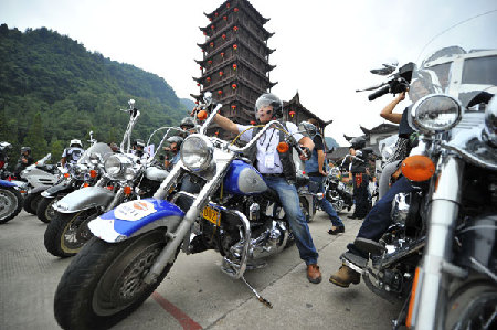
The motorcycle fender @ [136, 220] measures 176 millimeters across.
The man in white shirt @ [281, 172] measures 406 millimeters across.
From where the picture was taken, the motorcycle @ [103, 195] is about 2221 millimeters away.
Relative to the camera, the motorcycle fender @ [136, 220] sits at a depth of 1379 millimeters.
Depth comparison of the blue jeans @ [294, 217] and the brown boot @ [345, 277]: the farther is the blue jeans.
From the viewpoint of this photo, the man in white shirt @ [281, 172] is 2172 millimeters away.
